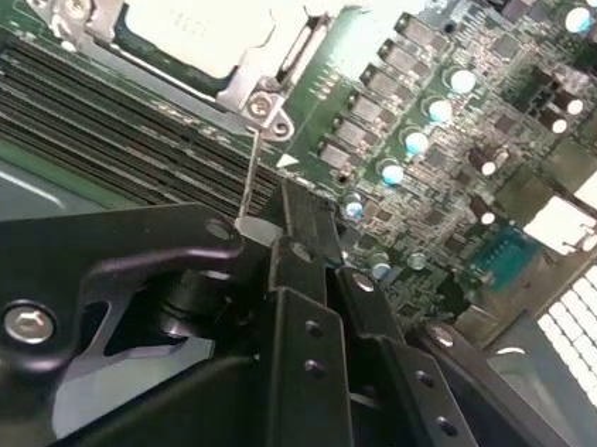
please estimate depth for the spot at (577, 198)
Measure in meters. Approximately 0.210 m
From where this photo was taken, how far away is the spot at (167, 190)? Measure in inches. Approximately 8.8 in
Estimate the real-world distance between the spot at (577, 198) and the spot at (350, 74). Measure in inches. Approximately 3.7 in
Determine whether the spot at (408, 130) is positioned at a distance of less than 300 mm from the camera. Yes
